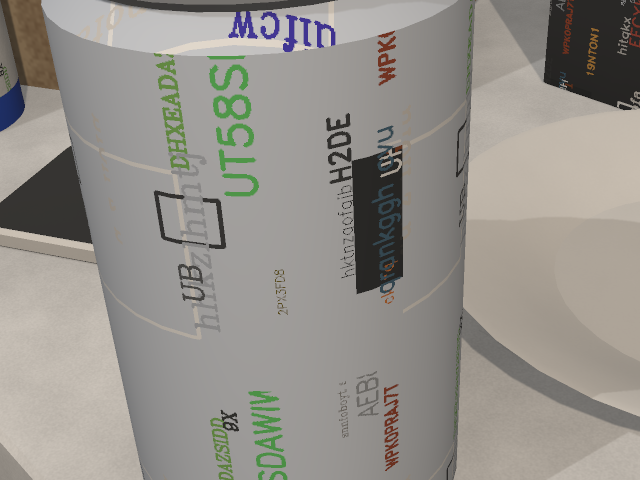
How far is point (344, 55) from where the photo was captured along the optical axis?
150mm

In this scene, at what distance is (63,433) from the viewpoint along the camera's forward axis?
26.6 cm

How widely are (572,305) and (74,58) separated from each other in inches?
7.38

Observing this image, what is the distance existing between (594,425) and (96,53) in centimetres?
17.1

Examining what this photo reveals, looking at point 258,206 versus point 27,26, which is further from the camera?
point 27,26

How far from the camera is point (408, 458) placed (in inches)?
8.14

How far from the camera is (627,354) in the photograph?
27.6cm

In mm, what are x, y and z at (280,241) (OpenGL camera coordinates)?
(-7, 0, -165)

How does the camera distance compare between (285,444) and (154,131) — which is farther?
(285,444)

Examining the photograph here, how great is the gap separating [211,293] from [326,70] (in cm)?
4.8

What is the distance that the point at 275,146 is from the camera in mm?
155

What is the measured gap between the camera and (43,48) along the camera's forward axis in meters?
0.456

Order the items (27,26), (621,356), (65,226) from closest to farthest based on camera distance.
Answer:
(621,356), (65,226), (27,26)

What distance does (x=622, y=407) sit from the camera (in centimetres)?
23.4

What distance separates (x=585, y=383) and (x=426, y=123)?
10.7cm

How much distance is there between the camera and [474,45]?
1.598 feet

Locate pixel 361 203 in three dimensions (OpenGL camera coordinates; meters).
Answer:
(0.007, 0.006, -0.165)

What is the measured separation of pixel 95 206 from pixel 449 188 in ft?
0.221

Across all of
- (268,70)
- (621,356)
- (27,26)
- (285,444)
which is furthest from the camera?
(27,26)

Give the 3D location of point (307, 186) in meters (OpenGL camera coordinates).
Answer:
(-0.002, 0.009, -0.160)

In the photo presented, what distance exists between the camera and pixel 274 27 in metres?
0.147
